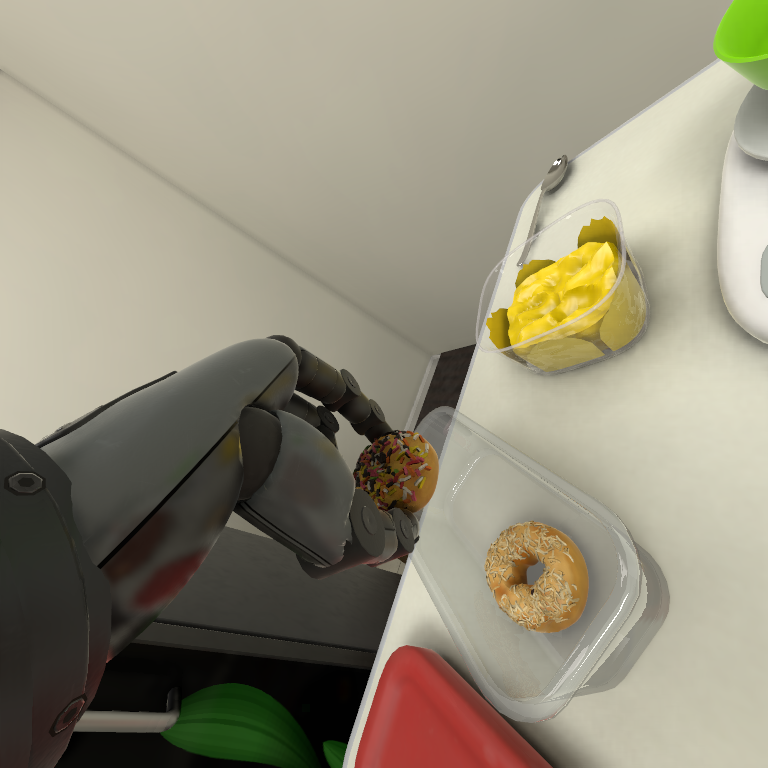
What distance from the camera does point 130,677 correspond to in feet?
1.128

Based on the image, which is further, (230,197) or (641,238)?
(230,197)

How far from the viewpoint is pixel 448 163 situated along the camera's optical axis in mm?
735

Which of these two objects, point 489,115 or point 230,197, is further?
point 230,197

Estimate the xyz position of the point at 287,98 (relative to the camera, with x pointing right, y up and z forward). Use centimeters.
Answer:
(-21.9, 64.8, 73.5)

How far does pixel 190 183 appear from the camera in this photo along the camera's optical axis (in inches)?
44.59

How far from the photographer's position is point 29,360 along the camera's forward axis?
3.114 ft

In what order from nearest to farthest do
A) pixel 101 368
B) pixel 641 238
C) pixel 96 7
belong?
1. pixel 641 238
2. pixel 96 7
3. pixel 101 368

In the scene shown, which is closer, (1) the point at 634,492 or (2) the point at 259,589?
(1) the point at 634,492

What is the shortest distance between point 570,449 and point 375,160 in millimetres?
844

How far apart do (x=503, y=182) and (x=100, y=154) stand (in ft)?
4.249

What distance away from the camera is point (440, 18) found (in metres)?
0.525

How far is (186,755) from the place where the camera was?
361mm

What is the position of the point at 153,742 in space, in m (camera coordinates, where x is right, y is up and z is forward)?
(-0.248, -0.386, 0.348)

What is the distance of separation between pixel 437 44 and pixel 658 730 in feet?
2.744

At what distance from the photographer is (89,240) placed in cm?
104.1

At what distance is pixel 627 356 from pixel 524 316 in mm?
75

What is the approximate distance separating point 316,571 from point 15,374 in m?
1.333

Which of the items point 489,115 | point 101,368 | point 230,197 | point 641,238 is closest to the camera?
point 641,238

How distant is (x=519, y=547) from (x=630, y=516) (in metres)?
0.058

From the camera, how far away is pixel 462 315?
125.6cm

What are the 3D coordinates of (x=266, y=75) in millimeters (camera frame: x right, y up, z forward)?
(-256, 673, 706)

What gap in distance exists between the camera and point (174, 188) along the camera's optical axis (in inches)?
46.17
